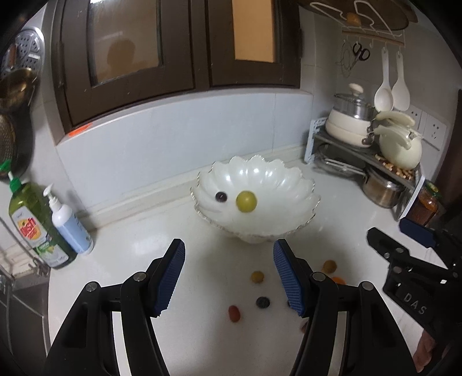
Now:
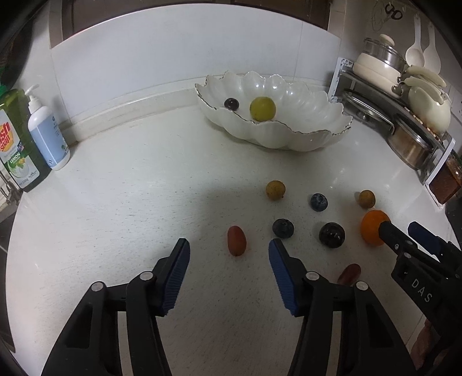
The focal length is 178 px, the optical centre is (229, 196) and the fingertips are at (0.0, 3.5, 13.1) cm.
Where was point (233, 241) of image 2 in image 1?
[231, 314]
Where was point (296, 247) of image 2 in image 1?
[272, 312]
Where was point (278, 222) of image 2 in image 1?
[259, 299]
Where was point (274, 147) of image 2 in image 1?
[256, 243]
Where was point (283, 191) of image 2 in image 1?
[262, 277]
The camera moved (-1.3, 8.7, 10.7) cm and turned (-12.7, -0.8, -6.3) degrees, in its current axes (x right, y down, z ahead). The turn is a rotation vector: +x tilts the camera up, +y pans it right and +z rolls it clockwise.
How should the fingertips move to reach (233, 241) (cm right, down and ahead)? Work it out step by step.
Match in image 1: (231, 314)
Lens distortion: too large to triangulate
Depth: about 15.9 cm
Right of the camera = (x - centre x) * depth / focal length = (233 - 229) * 15.9 / 178 = 0.4 cm
Down from the camera = (y - centre y) * depth / focal length = (241 - 196) * 15.9 / 178 = 4.0 cm
Offset = (right, down, depth) - fingertips = (0.4, 4.0, 15.9) - (0.0, 3.5, 13.1) = (0.4, 0.5, 2.8) cm
Between the fingers? no
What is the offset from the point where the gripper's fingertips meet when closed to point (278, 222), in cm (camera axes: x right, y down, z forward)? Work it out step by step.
Match in image 1: (259, 299)
Lens distortion: too large to triangulate
Depth: about 17.2 cm
Right of the camera: about 5.0 cm
Down from the camera: about 2.6 cm
Offset = (right, down, depth) - fingertips = (5.0, 2.6, 17.2) - (0.0, 3.5, 13.1) = (5.0, -0.9, 4.1) cm
Between the fingers? no
